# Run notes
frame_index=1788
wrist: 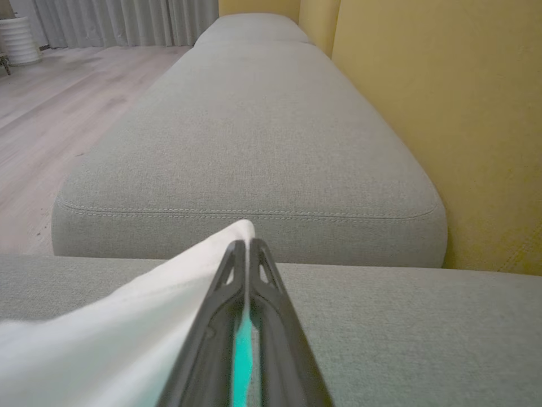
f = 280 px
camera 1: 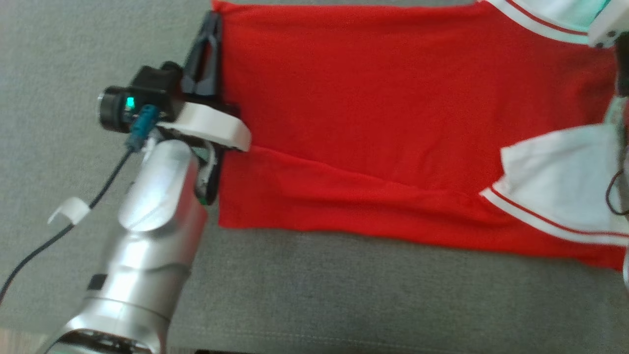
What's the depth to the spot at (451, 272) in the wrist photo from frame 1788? 26.4 cm
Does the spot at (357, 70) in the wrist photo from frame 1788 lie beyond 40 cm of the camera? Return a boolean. true
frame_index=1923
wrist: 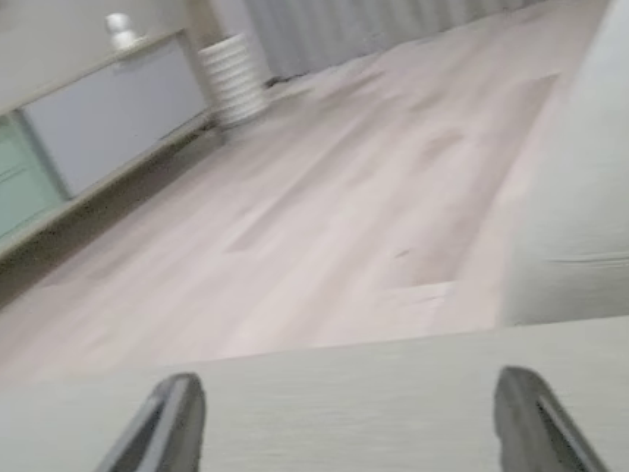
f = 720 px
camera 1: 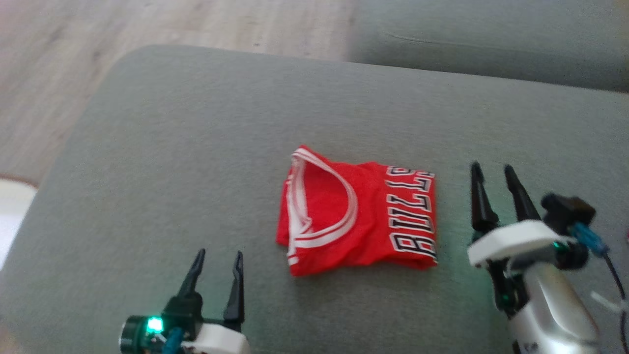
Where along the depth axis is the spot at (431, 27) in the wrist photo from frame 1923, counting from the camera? 371.0 cm
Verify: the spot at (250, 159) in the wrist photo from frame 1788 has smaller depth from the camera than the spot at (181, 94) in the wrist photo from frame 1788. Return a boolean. true
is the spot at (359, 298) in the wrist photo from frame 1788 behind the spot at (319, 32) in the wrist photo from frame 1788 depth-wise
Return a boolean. false
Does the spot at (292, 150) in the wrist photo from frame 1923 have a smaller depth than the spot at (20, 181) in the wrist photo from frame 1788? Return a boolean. false
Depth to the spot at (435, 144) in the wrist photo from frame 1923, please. 201.4 cm
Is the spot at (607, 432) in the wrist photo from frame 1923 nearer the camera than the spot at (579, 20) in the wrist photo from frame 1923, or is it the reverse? the spot at (607, 432) in the wrist photo from frame 1923
